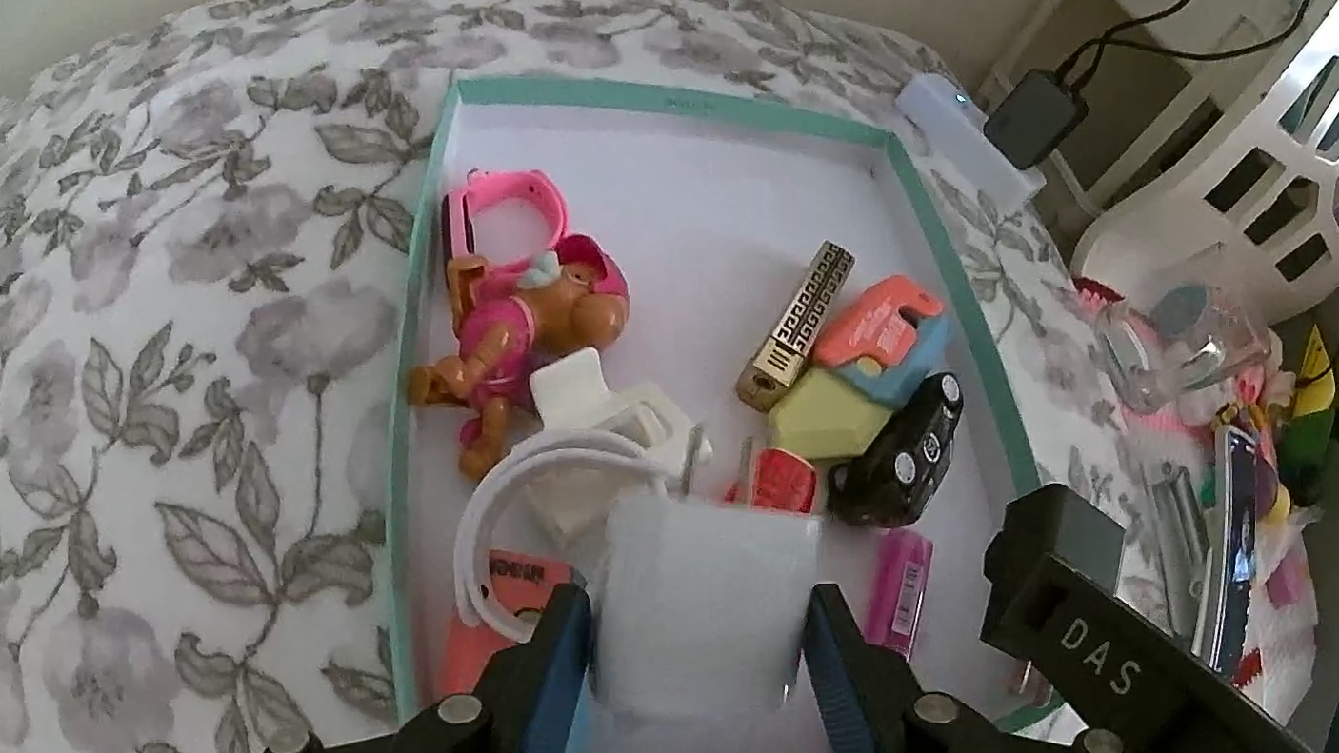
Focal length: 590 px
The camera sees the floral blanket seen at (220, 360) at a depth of 16.8 centimetres.
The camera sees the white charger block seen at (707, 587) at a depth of 10.2 centimetres.
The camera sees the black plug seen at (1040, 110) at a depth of 27.0 centimetres.
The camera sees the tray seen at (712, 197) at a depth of 25.0 centimetres.
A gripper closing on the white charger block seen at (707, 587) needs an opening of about 3.8 centimetres.
